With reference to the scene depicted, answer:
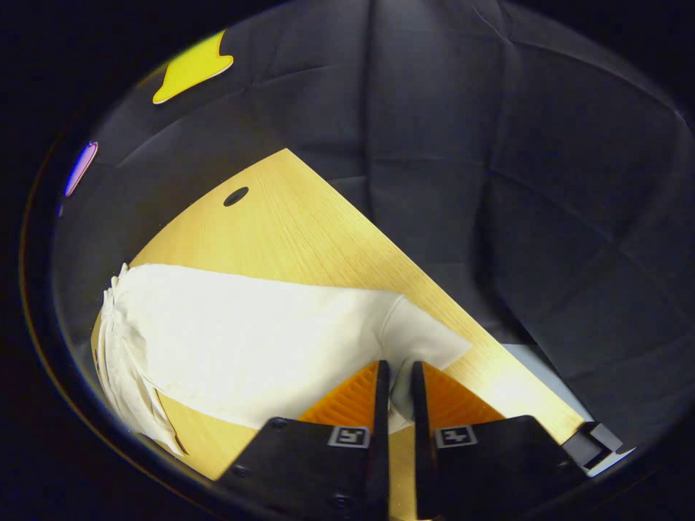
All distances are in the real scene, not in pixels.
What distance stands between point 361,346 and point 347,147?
0.521 m

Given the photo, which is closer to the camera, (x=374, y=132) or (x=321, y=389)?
(x=321, y=389)

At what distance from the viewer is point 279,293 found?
0.707 feet

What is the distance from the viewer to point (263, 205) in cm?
33.6

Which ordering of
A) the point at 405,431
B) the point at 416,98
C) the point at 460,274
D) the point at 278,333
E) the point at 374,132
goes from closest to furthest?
the point at 405,431
the point at 278,333
the point at 416,98
the point at 374,132
the point at 460,274

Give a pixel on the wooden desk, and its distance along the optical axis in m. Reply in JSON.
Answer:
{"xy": [303, 225], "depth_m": 0.275}

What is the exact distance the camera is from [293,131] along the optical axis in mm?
464

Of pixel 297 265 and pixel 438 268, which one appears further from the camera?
pixel 438 268

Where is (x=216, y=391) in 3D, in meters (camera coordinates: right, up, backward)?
(-0.132, -0.133, -0.159)

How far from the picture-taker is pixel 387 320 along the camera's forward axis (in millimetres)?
164

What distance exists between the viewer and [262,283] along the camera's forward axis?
0.757ft

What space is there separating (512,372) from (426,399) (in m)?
0.087

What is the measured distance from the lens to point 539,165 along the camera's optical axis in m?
0.281

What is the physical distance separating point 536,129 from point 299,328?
0.491 meters

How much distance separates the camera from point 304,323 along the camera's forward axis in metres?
0.187

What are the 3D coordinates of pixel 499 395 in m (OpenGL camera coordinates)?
(0.098, -0.106, -0.108)

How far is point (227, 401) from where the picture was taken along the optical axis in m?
0.151

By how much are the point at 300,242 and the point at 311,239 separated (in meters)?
0.014
